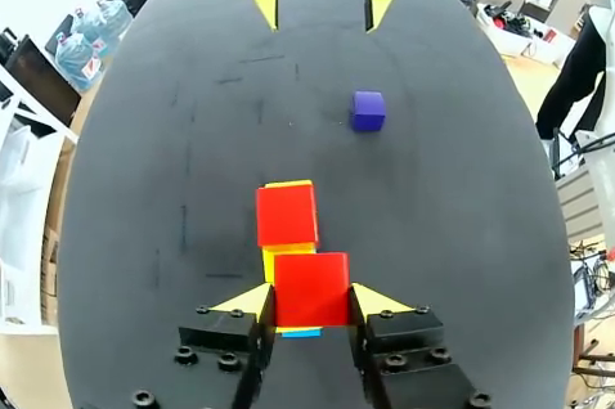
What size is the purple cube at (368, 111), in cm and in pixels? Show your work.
True size ≈ 4.1 cm
Opposite edges: (368, 91), (368, 130)
Size in the image = 130 − 91 = 39 px
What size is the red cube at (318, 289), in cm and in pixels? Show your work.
True size ≈ 2.8 cm
Opposite edges: (275, 289), (348, 289)
Size in the image = 348 − 275 = 73 px
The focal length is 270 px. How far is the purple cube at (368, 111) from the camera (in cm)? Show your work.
Distance = focal length × true size / size in the image = 270 × 4.1 / 39 = 28.4 cm
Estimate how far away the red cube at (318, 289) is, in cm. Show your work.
Distance = focal length × true size / size in the image = 270 × 2.8 / 73 = 10.4 cm
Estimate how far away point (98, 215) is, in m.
0.259
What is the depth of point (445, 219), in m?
0.250
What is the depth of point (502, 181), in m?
0.262
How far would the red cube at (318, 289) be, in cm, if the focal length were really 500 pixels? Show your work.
Distance = focal length × true size / size in the image = 500 × 2.8 / 73 = 19.2 cm
